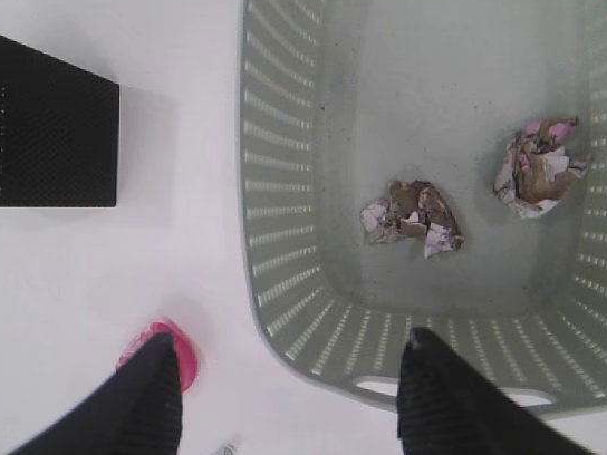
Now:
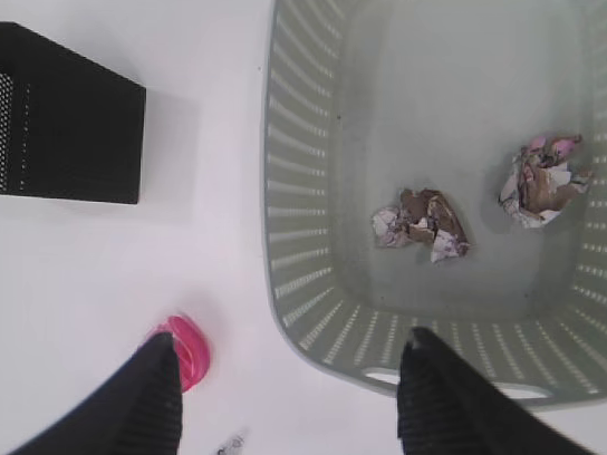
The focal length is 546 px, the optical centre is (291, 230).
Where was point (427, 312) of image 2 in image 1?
[422, 310]
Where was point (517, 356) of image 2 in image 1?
[517, 355]
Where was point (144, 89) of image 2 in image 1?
[117, 86]
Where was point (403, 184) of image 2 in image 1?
[392, 176]
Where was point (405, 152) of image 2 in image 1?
[393, 142]
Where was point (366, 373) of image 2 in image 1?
[357, 382]
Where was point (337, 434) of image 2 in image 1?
[333, 439]
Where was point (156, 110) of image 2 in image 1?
[131, 108]
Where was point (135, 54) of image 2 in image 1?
[106, 48]
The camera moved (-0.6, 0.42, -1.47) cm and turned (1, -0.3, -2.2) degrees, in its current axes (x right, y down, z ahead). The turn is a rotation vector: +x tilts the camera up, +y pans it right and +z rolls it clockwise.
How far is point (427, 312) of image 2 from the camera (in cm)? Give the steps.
In image 1: (422, 310)
Lens distortion: small
Without the rotation = (422, 310) rotated by (-1, 0.3, 2.2) degrees = (422, 325)
Shift in y = 325 - 312 = 13 px
Pixels from centre = 325 - 230 = 95 px
Depth = (focal length × move down - pixels from centre × move ahead) / shift = (546 × 0.42 - 95 × (-1.47)) / 13 = (229.32 - (-139.65)) / 13 = 368.97 / 13 = 28.4 cm
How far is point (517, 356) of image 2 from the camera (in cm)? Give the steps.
In image 1: (517, 355)
Lens distortion: small
Without the rotation = (517, 355) rotated by (-1, 0.3, 2.2) degrees = (516, 374)
Shift in y = 374 - 356 = 18 px
Pixels from centre = 374 - 230 = 144 px
Depth = (focal length × move down - pixels from centre × move ahead) / shift = (546 × 0.42 - 144 × (-1.47)) / 18 = (229.32 - (-211.68)) / 18 = 441 / 18 = 24.5 cm
